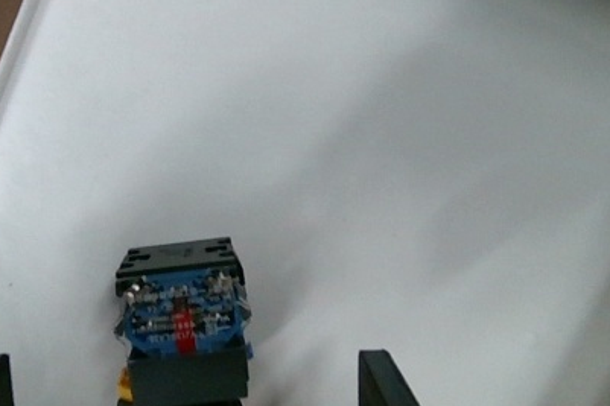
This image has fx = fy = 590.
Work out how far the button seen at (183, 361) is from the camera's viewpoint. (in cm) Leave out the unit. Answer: 16.5
